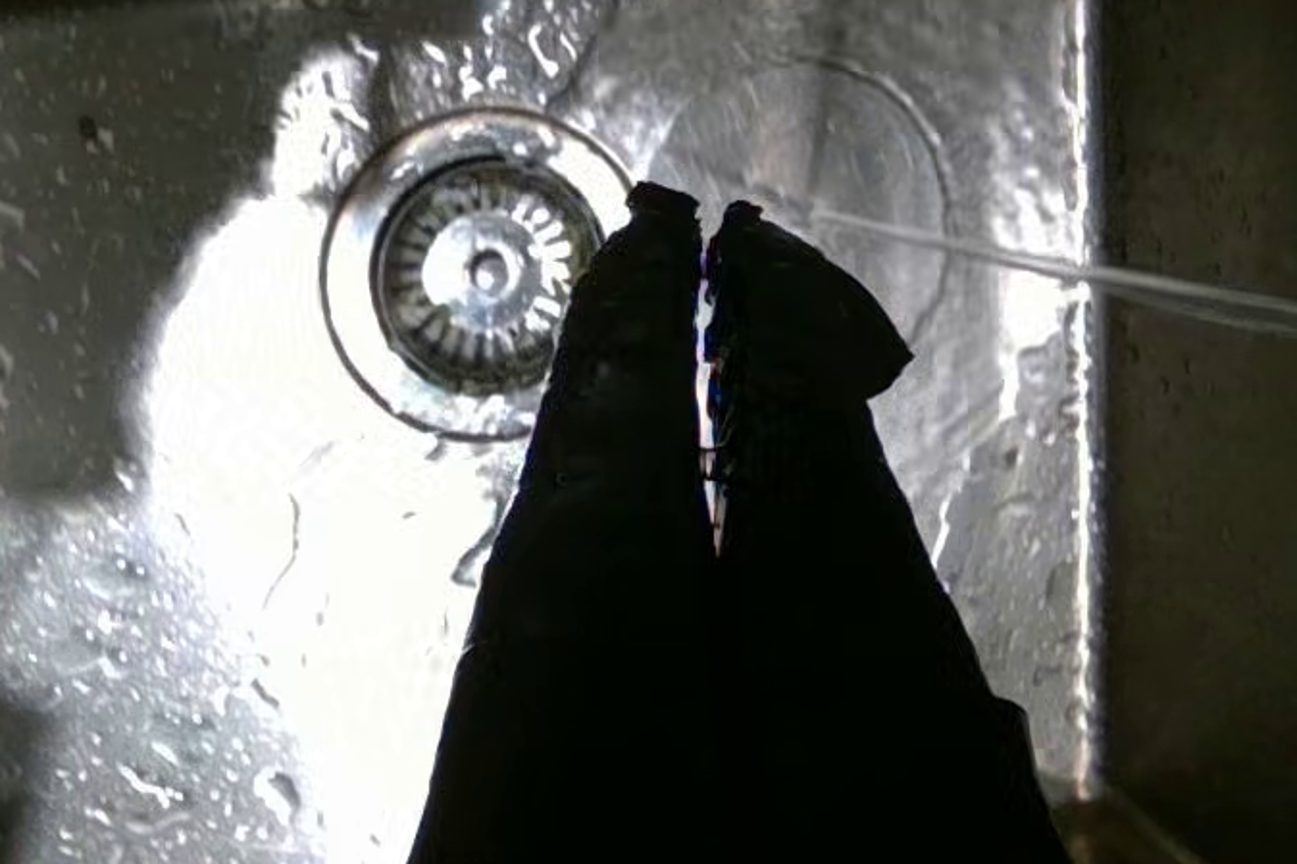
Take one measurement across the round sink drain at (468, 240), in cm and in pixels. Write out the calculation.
Real size ≈ 11.7 cm
Opposite edges: (393, 410), (527, 111)
Apparent size = √((527 − 393)² + (410 − 111)²) = 328 px
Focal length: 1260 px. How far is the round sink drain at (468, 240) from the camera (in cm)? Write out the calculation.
Depth = focal length × real size / apparent size = 1260 × 11.7 / 328 = 44.9 cm
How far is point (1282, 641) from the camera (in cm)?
43.6
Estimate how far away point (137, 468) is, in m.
0.434
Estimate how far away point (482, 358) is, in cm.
45.9
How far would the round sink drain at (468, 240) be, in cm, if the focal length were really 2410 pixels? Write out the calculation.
Depth = focal length × real size / apparent size = 2410 × 11.7 / 328 = 86.0 cm
